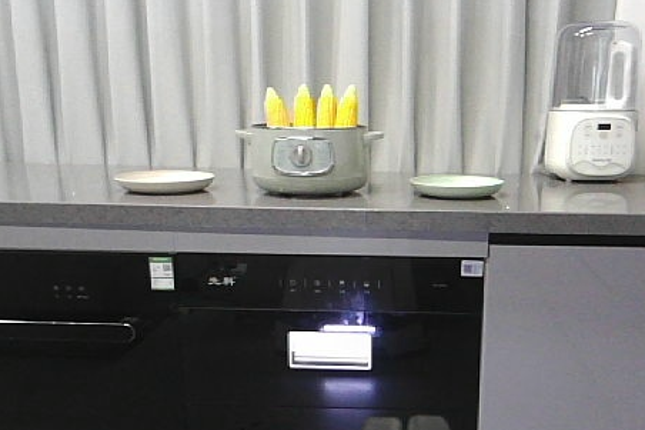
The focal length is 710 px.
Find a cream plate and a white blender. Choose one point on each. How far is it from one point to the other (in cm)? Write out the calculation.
Cream plate: pixel (157, 182), depth ≈ 140.6 cm
White blender: pixel (592, 122), depth ≈ 164.7 cm
Offset across the image ≈ 94.0 cm
Depth offset = 164.7 - 140.6 = 24.1 cm
Distance = √(offset across the image² + depth offset²) = √(94.0² + 24.1²) = 97.0 cm
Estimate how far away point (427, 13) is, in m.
1.807
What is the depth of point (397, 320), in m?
1.362
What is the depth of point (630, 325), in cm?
134.3
